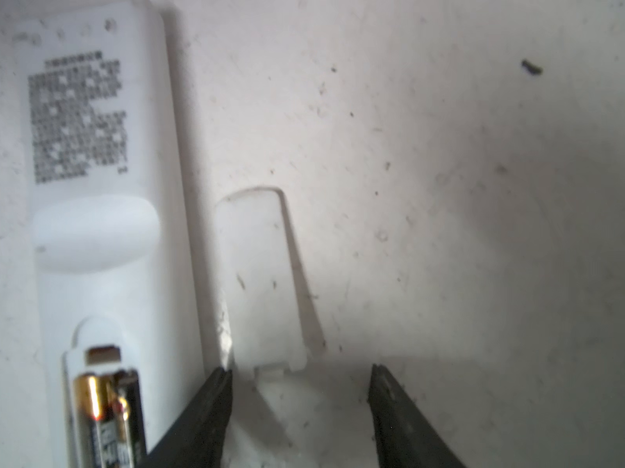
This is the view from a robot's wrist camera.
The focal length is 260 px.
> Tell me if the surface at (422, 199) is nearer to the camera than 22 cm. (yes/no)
Yes
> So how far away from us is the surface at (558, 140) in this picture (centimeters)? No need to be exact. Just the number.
10
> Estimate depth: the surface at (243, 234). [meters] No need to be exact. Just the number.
0.10
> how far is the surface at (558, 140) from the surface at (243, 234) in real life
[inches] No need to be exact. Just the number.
5
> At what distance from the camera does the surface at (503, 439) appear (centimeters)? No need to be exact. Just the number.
10
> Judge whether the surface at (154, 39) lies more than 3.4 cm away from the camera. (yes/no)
Yes
